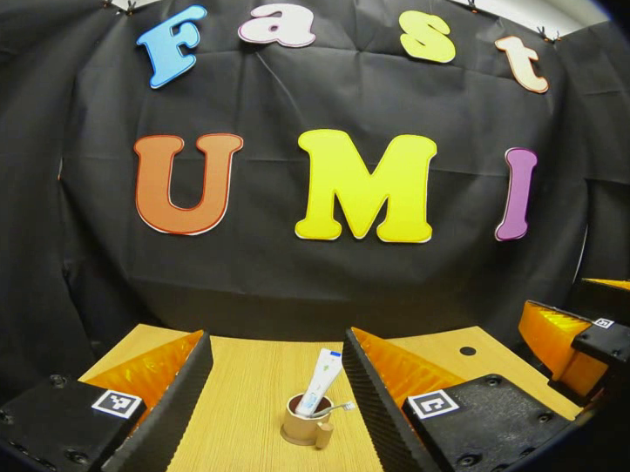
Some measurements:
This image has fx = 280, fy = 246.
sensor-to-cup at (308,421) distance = 0.336 metres
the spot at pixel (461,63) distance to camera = 0.613 metres
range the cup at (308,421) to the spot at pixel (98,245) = 0.702 metres
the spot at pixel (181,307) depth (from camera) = 0.650 metres
